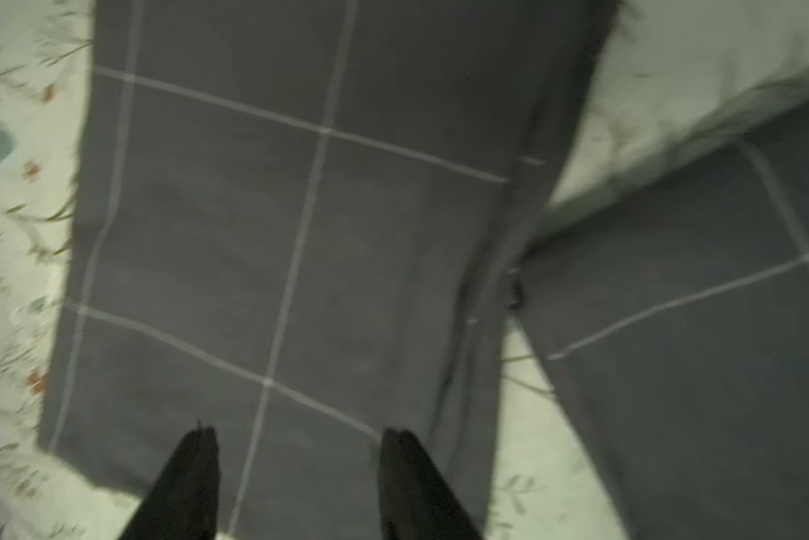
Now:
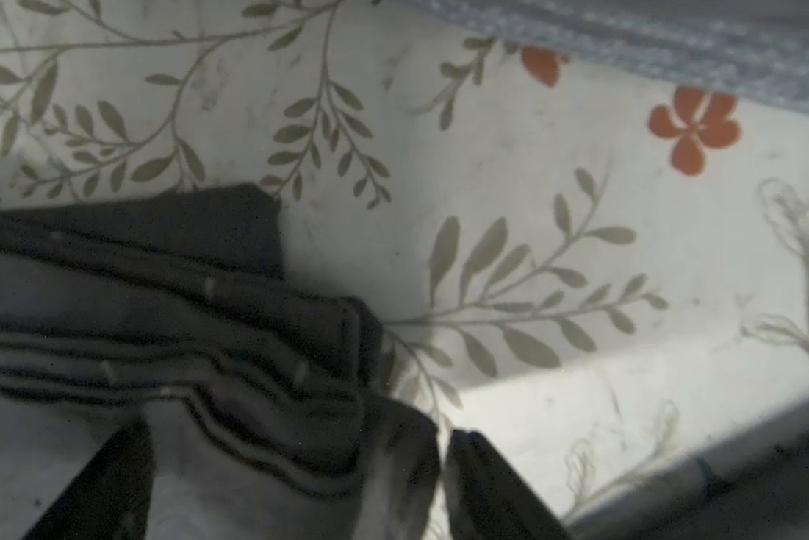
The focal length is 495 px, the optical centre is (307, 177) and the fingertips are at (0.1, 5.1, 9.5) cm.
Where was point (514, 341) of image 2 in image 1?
out of view
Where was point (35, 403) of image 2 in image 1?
out of view
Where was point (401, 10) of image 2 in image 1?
out of view
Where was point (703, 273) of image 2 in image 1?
out of view
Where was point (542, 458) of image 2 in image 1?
[698, 65]
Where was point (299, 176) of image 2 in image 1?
out of view
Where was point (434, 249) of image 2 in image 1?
out of view
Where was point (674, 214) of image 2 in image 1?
out of view
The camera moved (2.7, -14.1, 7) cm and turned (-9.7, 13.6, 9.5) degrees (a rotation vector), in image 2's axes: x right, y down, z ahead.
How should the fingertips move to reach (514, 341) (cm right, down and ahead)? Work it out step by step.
Same point in image 1: out of view, so can't triangulate
Estimated depth ≈ 10.4 cm
Right of the camera ≈ 4.4 cm
Down from the camera ≈ 3.2 cm
Offset = (right, down, depth) − fingertips = (4.4, 3.2, 10.4) − (0.1, 5.1, 9.5) = (4.3, -1.9, 0.9) cm
If I closed now, would that point be between the fingertips? no
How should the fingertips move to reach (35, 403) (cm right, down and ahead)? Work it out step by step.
Same point in image 1: out of view, so can't triangulate
Estimated depth ≈ 9.6 cm
Right of the camera ≈ -5.3 cm
Down from the camera ≈ 4.1 cm
Offset = (right, down, depth) − fingertips = (-5.3, 4.1, 9.6) − (0.1, 5.1, 9.5) = (-5.4, -1.0, 0.1) cm
If I closed now, would that point be between the fingertips? no
